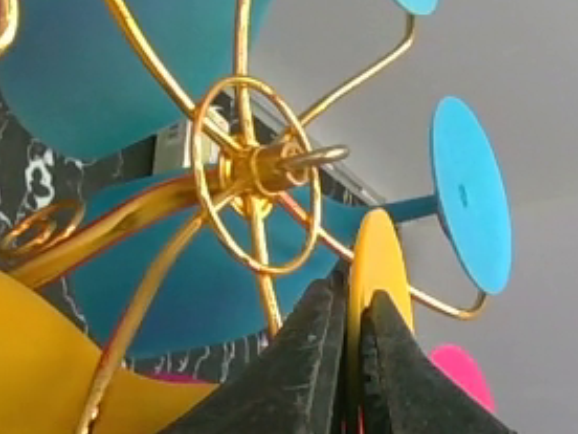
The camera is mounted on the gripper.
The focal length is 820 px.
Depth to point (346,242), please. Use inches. Around 12.6 in
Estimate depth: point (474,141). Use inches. Around 12.5 in
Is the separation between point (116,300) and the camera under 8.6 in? No
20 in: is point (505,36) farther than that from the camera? Yes
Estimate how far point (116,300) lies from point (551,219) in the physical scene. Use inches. Around 30.2 in
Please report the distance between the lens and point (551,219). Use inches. Around 39.3 in
